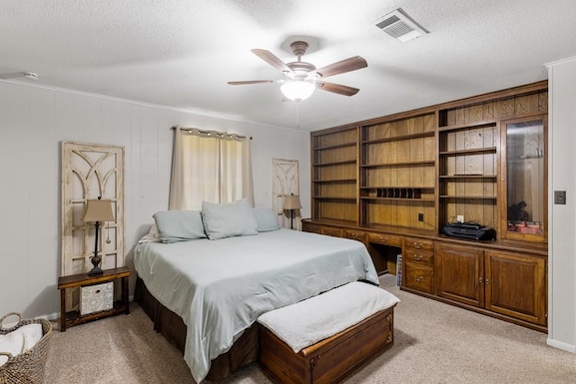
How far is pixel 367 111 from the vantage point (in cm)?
415

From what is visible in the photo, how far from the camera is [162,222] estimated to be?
11.1ft

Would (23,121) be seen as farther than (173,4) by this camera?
Yes

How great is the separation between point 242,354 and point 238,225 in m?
1.74

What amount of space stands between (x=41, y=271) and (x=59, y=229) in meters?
0.45

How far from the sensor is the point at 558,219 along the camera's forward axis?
98.7 inches

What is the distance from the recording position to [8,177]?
287 cm

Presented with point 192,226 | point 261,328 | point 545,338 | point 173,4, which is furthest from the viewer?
point 192,226

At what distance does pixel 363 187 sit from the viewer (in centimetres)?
470

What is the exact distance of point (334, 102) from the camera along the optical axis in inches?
146

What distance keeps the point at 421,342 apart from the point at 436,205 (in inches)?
72.0

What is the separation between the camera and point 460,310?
3260mm

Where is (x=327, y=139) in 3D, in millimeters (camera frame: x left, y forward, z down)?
(-745, 5451, -992)

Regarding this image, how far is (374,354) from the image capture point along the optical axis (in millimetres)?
2351

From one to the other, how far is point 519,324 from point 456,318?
541mm

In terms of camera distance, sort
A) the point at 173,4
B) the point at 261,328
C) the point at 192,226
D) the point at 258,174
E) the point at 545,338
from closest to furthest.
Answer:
the point at 173,4 < the point at 261,328 < the point at 545,338 < the point at 192,226 < the point at 258,174

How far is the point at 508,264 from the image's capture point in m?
2.97

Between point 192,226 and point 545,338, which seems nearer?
point 545,338

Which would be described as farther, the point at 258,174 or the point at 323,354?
the point at 258,174

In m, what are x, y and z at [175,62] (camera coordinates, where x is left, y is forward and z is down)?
(0.96, 2.46, -1.10)

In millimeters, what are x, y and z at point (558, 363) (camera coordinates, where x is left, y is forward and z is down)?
(-2086, 2286, 1322)

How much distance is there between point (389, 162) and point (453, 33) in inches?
103

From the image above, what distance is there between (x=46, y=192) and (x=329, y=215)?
4.17 meters
